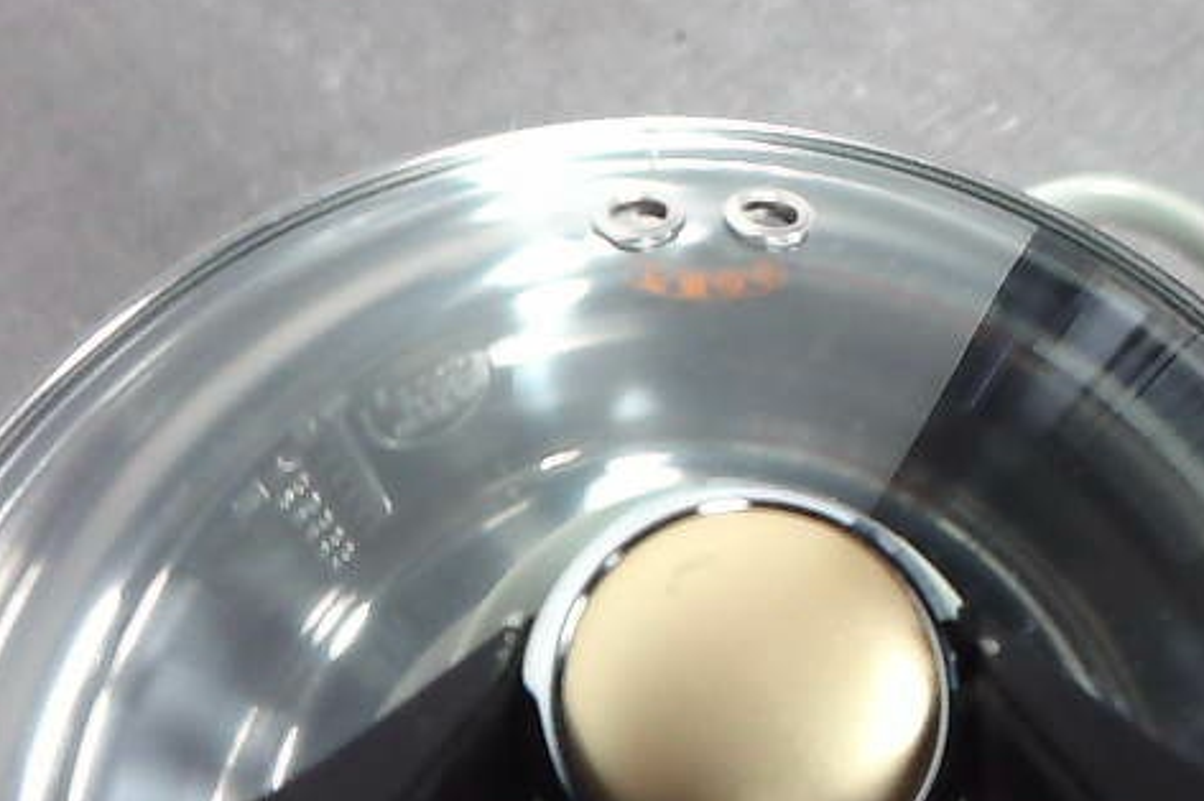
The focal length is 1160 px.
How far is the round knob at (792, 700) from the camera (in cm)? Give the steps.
True size ≈ 3.5 cm
Opposite edges: (562, 700), (942, 700)
Size in the image = 942 − 562 = 380 px
Depth = focal length × true size ÷ size in the image = 1160 × 3.5 ÷ 380 = 10.7 cm
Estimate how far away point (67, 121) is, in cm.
38.9
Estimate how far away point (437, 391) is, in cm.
19.7
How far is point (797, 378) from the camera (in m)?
0.209
